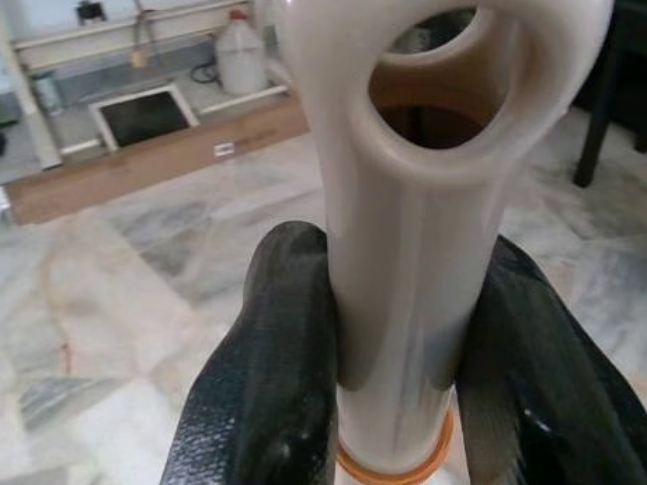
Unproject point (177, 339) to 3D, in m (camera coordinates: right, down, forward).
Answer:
(-0.255, 0.171, 1.022)

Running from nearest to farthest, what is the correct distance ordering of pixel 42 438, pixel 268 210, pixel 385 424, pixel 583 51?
pixel 583 51, pixel 385 424, pixel 42 438, pixel 268 210

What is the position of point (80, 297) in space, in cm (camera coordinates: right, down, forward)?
(-46.0, 10.5, 111.0)

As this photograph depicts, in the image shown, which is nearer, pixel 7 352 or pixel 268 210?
pixel 7 352

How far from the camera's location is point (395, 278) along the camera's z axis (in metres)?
0.07

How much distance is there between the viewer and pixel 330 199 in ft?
0.22

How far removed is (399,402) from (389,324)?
21mm

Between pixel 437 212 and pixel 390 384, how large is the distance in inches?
1.34

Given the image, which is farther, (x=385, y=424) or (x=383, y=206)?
(x=385, y=424)

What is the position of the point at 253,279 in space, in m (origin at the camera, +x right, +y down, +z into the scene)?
(-0.010, 0.005, 0.082)

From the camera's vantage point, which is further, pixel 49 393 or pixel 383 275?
pixel 49 393

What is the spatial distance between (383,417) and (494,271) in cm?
3.2

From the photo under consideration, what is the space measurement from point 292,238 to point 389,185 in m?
0.03

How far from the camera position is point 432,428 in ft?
0.33

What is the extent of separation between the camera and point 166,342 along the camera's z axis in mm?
1018

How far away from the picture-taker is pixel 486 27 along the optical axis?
64mm

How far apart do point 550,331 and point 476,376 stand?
0.51 inches

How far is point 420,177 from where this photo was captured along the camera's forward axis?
0.06 meters

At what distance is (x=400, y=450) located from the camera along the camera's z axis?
0.337ft

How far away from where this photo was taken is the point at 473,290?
7.3 cm

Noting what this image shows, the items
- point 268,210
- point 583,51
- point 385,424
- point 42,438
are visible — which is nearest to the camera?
point 583,51

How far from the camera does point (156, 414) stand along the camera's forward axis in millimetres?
915
